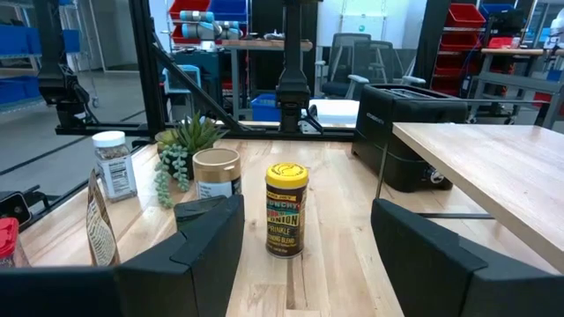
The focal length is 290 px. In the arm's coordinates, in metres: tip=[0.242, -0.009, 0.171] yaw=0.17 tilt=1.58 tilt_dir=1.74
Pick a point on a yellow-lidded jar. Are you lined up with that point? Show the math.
Yellow-lidded jar: at (286, 210)
Spot straight below the gripper: below the picture
Gap right in the picture: about -0.005 m
Gap up in the picture: about 0.190 m
Picture right, in the arm's axes = (cos(yaw), sin(yaw)) = (cos(0.17), sin(0.17)) = (0.986, 0.169)
Picture up, in the arm's axes = (-sin(yaw), cos(yaw)) = (-0.169, 0.986)
Move = gap right * picture right + gap up * picture up = -0.005 * (0.986, 0.169) + 0.190 * (-0.169, 0.986) = (-0.037, 0.186) m
Goal = tip + move = (0.242, -0.009) + (-0.037, 0.186) = (0.205, 0.177) m
Distance to move = sqrt((-0.037)^2 + 0.186^2) = 0.190 m
Lined up (within 0.02 m)? 0.190 >= 0.02, so no
